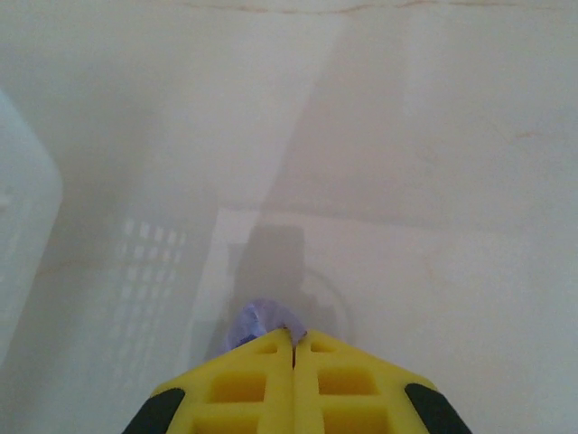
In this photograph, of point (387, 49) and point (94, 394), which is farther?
point (387, 49)

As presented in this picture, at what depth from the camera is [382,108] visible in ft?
0.469

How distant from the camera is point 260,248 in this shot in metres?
0.134

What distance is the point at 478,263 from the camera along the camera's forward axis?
140mm

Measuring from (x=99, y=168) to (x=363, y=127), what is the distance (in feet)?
0.336

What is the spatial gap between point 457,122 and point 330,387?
0.392ft

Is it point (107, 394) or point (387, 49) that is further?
point (387, 49)

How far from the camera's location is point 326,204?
137 mm

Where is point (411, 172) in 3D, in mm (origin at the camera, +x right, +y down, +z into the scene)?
(49, -18, 141)

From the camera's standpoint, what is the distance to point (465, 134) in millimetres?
145

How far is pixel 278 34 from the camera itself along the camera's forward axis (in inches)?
5.62

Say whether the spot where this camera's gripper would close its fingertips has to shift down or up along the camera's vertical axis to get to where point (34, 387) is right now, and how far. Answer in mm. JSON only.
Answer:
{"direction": "down", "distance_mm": 25}

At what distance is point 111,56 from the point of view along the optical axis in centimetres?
13.6

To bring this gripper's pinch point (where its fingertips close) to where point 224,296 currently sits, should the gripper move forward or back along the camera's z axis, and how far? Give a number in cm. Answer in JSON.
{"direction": "forward", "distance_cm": 3.7}

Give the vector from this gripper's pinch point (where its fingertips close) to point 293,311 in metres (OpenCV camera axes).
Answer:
(0.000, 0.000, 0.039)

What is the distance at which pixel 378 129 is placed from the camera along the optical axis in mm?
142

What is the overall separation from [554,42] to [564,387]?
14.2cm

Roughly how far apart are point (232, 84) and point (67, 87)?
0.062 meters

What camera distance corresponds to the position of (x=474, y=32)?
15.0 cm

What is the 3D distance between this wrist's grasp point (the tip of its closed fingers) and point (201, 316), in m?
0.049

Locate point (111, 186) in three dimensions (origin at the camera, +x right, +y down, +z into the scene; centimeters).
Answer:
(-6.6, -1.1, 13.2)

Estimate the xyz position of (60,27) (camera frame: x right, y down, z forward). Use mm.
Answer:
(-89, -73, 136)

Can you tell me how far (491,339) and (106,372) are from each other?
0.474ft

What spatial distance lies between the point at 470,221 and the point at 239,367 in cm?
11.2
